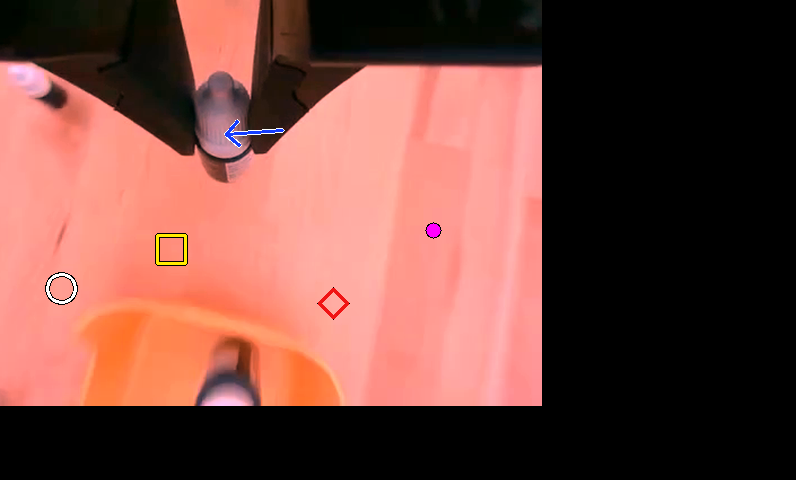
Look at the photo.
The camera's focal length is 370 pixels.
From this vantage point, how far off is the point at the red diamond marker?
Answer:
The point at the red diamond marker sits about 26.3 cm away.
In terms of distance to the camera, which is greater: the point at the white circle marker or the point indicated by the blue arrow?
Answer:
That would be the point at the white circle marker.
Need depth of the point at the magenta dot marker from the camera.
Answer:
26.8 cm.
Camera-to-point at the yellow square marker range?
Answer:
26.4 cm, roughly.
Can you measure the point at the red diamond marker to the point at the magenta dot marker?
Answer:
About 8.9 cm, straight-line.
